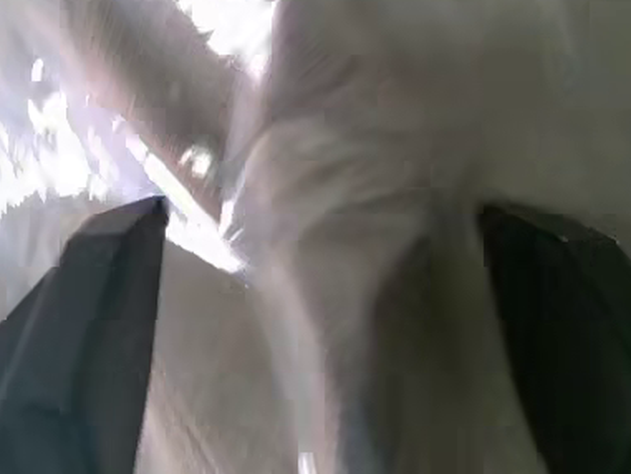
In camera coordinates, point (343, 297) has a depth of 10.3 cm.
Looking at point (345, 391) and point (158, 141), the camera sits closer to point (345, 391).
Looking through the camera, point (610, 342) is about 7.3 cm away.
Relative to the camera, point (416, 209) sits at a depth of 10.4 cm.
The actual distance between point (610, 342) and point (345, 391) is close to 3.9 cm.
